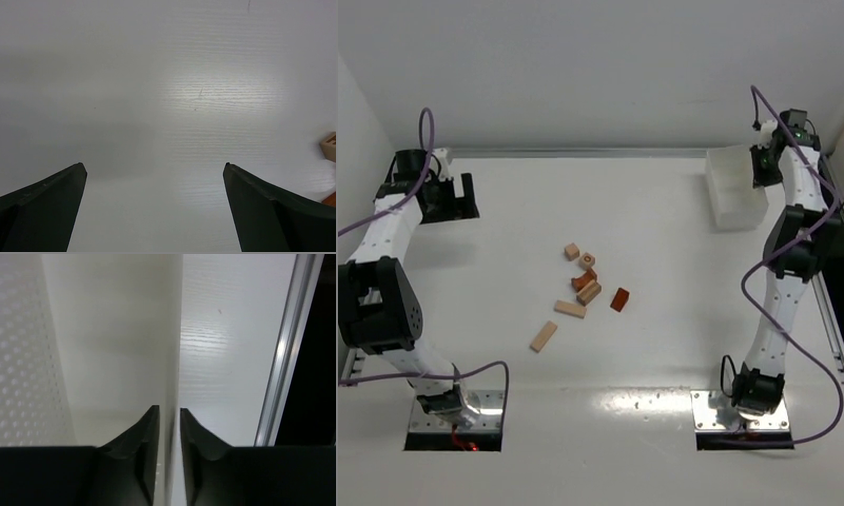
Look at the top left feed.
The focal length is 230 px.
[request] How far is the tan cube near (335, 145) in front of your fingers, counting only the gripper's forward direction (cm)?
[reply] Approx. 10.4 centimetres.
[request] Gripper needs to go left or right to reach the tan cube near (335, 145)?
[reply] Right!
